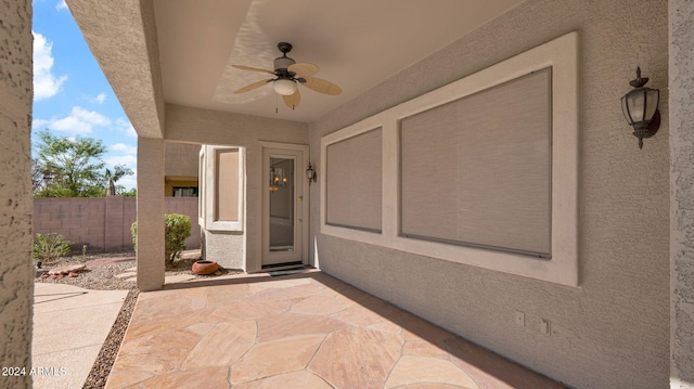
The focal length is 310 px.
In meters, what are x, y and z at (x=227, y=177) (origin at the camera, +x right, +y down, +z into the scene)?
(-2.56, -0.37, 6.57)

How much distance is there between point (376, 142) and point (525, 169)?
2.23m

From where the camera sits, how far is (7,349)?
54 cm

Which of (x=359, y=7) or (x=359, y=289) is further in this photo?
(x=359, y=289)

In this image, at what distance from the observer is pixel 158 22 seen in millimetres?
2846

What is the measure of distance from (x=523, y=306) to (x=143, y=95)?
4.10 m

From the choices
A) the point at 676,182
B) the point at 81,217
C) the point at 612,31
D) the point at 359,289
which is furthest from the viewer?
the point at 81,217

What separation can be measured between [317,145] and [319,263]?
7.69 feet

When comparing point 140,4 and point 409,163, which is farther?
point 409,163

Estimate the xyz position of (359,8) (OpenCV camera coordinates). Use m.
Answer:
(0.11, -1.63, 2.69)

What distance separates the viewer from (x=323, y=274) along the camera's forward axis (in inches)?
227

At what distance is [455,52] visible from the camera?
3.27 m

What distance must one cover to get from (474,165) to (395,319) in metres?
2.01

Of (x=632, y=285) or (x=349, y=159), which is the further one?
(x=349, y=159)

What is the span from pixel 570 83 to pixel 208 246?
6473mm

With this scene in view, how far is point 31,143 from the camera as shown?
55 centimetres

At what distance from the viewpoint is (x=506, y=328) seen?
275 cm

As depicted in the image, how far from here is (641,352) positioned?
1989 mm

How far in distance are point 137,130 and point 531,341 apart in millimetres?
5436

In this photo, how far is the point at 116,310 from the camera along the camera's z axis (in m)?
3.99

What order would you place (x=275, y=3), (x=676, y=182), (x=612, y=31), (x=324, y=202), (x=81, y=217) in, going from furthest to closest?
(x=81, y=217) → (x=324, y=202) → (x=275, y=3) → (x=612, y=31) → (x=676, y=182)

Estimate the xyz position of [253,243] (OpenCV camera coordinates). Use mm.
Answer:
(-1801, 937, 5906)

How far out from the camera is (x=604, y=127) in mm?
2178
